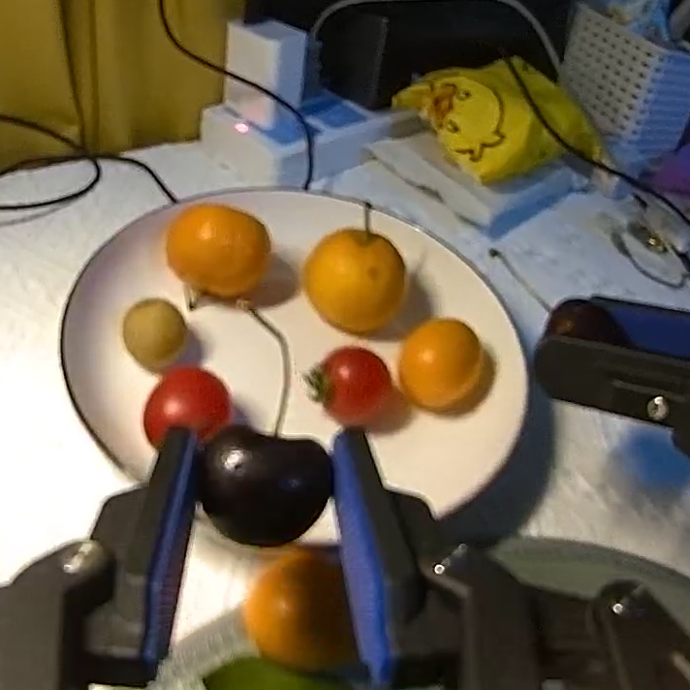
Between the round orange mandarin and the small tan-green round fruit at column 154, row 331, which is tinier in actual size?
The small tan-green round fruit
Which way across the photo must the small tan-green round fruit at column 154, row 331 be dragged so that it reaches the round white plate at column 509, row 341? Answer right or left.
Right
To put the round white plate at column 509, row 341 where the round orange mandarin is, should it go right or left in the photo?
Left
